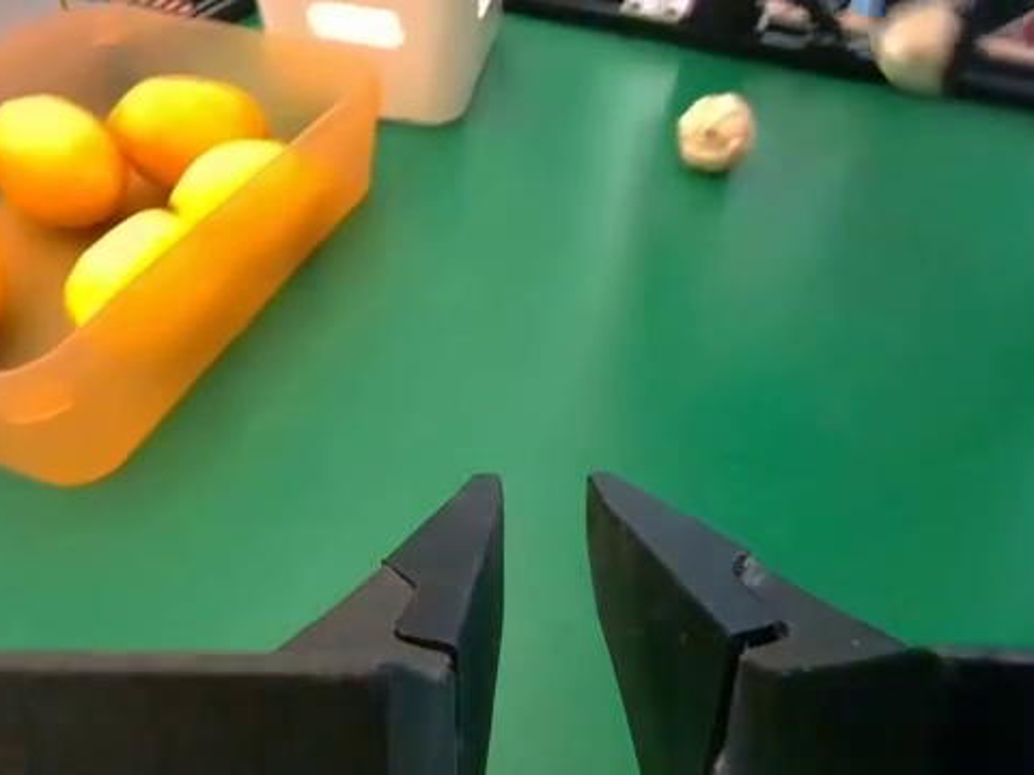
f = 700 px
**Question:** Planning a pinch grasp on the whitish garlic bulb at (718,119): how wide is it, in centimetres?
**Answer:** 4 cm

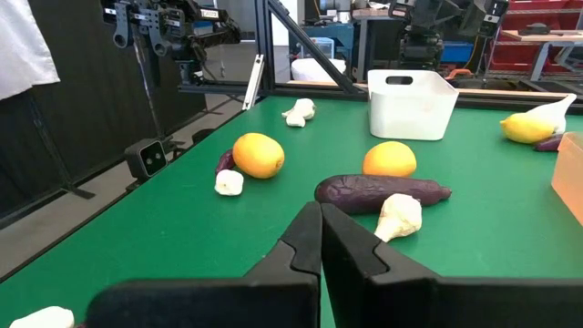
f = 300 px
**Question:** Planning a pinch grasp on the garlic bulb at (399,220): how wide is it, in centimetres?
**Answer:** 4 cm

